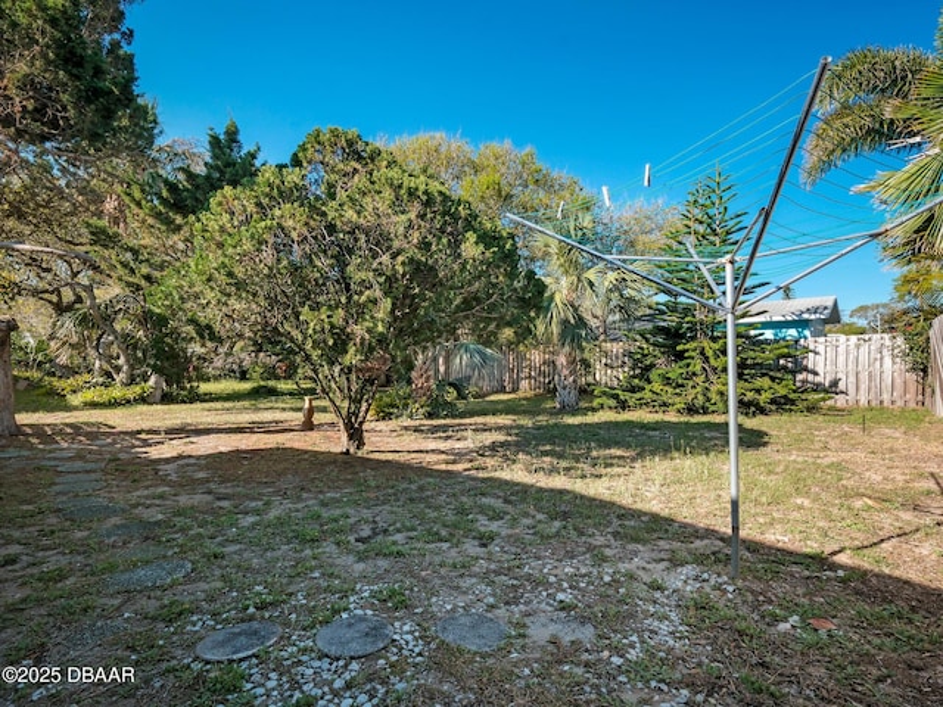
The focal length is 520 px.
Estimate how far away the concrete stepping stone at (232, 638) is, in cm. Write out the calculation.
Edge pixels: (195, 653), (280, 630)
Real size: about 36.4 cm
Size in pixels = sqrt((280 - 195)^2 + (653 - 630)^2) = 88 px
Distance from the camera = focal length * real size / size in pixels = 520 * 36.4 / 88 = 215.1 cm
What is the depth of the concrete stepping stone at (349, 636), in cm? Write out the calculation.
Edge pixels: (316, 645), (392, 628)
Real size: about 32.7 cm
Size in pixels = sqrt((392 - 316)^2 + (645 - 628)^2) = 78 px
Distance from the camera = focal length * real size / size in pixels = 520 * 32.7 / 78 = 218.0 cm
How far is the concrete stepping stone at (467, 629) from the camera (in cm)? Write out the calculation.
Edge pixels: (439, 620), (504, 641)
Real size: about 29.3 cm
Size in pixels = sqrt((504 - 439)^2 + (641 - 620)^2) = 68 px
Distance from the camera = focal length * real size / size in pixels = 520 * 29.3 / 68 = 224.1 cm
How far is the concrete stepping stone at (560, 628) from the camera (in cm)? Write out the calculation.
Edge pixels: (527, 627), (594, 628)
Real size: about 29.2 cm
Size in pixels = sqrt((594 - 527)^2 + (628 - 627)^2) = 67 px
Distance from the camera = focal length * real size / size in pixels = 520 * 29.2 / 67 = 226.6 cm
